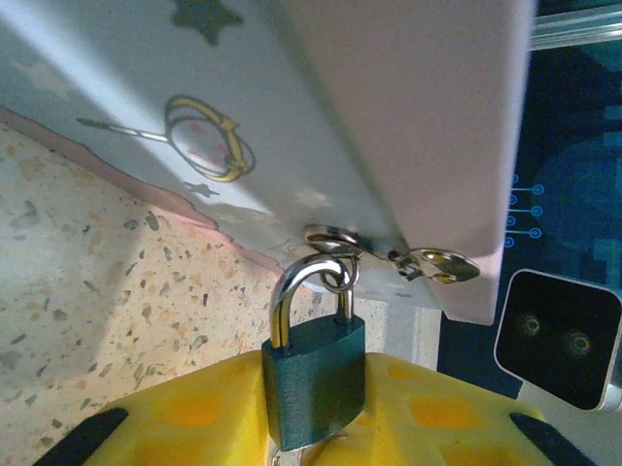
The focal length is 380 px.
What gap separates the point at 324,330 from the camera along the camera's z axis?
0.289ft

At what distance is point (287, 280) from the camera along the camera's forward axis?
81 millimetres

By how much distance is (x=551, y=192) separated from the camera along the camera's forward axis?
0.619 metres

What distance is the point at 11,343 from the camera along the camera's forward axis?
65mm

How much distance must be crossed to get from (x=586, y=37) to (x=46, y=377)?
32.12 inches

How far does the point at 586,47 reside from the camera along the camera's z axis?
24.68 inches

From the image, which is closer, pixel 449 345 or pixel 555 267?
pixel 555 267

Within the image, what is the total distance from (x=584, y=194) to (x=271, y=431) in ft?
2.263

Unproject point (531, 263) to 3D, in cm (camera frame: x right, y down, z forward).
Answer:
(36.2, 5.1, 61.7)

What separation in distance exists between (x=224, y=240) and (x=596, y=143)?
70.6 centimetres

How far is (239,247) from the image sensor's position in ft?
0.367

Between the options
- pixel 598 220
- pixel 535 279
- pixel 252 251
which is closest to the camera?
pixel 252 251

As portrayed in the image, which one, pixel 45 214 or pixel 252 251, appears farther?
pixel 252 251

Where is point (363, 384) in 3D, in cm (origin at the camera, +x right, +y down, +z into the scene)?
(1.3, 3.7, 9.0)

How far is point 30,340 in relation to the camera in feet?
0.222

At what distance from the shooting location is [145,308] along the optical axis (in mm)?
90

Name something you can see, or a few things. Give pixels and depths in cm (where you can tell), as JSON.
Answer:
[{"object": "counter", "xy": [78, 291], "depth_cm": 7.5}, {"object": "pale printed tin", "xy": [390, 117]}, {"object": "padlock", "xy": [312, 383], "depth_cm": 8.1}]

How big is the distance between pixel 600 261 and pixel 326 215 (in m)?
0.672
